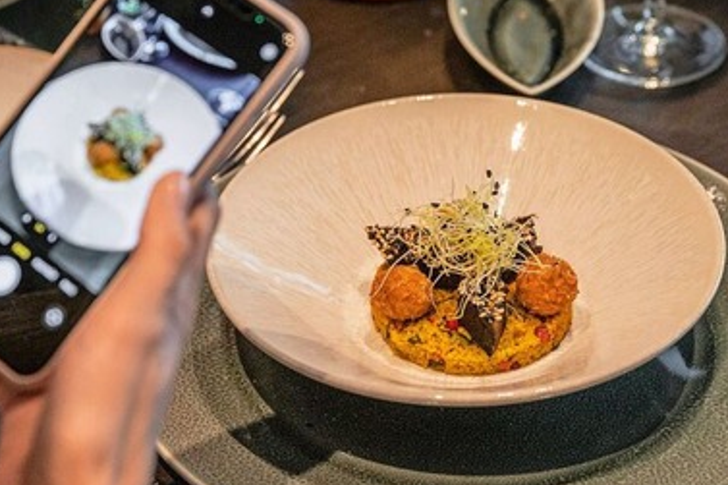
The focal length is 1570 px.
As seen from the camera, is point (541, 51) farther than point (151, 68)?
Yes

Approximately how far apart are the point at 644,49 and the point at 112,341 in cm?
55

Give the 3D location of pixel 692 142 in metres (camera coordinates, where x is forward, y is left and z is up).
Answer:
(1.02, -0.21, 0.06)

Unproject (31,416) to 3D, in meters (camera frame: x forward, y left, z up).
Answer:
(0.77, 0.16, -0.09)

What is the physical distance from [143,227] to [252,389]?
0.15m

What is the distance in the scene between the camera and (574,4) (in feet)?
3.63

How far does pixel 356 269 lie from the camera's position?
34.8 inches

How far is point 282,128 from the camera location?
3.35 feet

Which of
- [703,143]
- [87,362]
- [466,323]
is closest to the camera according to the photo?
[87,362]

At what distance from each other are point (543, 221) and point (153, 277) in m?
0.30

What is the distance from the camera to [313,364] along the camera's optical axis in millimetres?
767

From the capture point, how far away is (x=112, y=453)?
67 cm

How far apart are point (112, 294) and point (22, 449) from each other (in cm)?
11

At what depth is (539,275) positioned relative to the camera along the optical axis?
821mm

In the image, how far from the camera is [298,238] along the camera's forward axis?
2.90 ft

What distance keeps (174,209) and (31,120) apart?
16cm

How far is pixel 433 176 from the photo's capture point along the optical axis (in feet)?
3.06

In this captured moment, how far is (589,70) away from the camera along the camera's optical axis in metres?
1.09

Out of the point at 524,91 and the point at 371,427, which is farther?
the point at 524,91

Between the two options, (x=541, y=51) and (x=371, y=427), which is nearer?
(x=371, y=427)

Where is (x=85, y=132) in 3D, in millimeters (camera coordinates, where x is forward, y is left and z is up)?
(811, 144, 57)

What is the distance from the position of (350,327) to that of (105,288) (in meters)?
0.14

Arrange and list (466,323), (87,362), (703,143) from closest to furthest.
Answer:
(87,362) → (466,323) → (703,143)
